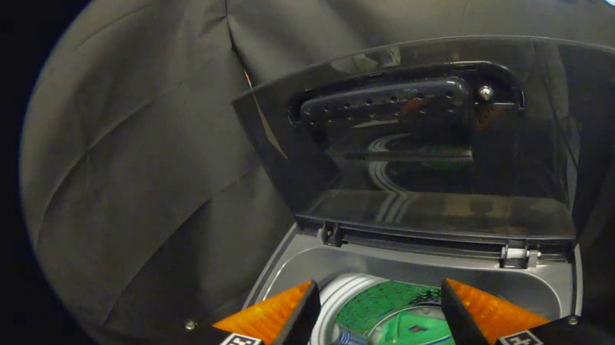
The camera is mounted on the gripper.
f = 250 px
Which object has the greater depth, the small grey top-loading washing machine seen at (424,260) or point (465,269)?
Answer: The small grey top-loading washing machine seen at (424,260)
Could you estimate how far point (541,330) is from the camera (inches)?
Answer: About 1.6 inches
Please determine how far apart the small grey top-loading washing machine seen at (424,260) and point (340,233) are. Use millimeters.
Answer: About 125 millimeters
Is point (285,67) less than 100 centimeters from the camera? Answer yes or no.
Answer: Yes
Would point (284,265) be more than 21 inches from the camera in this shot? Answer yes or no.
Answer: No
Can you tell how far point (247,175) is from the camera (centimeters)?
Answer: About 72.7 centimeters
